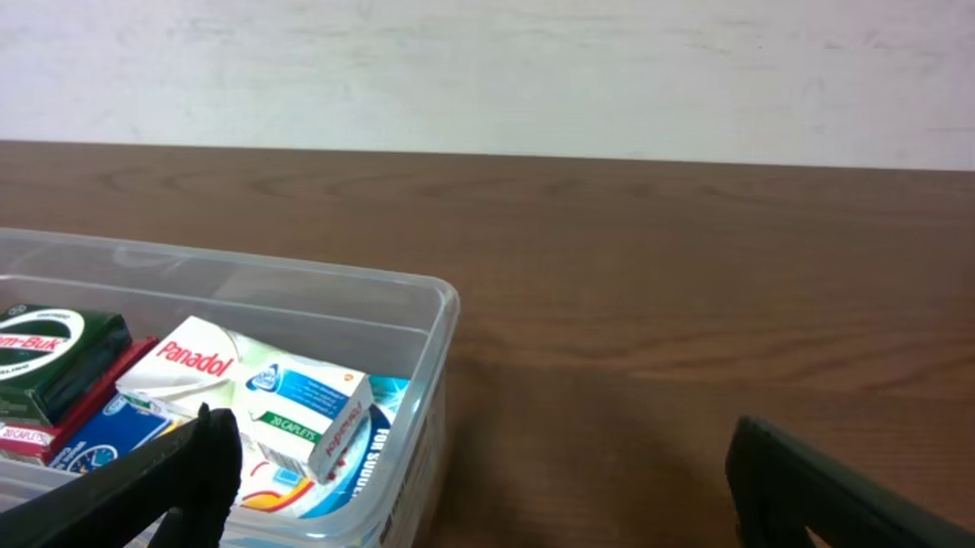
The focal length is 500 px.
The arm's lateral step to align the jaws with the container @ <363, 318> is 6.7 centimeters left.
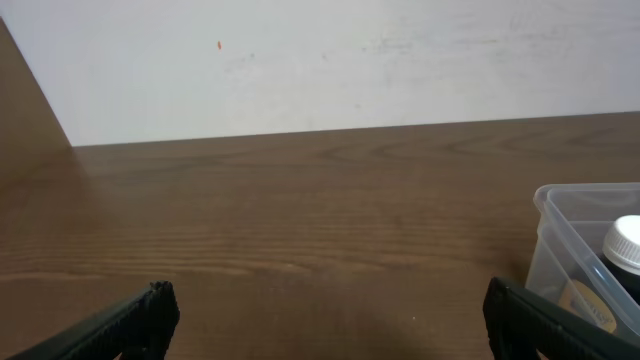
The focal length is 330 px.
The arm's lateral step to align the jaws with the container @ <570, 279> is 16.2 centimeters right.
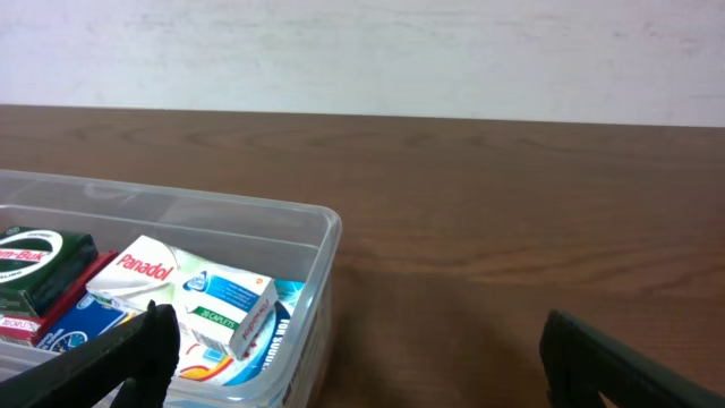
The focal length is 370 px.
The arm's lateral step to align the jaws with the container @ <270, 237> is 6.7 centimeters left.
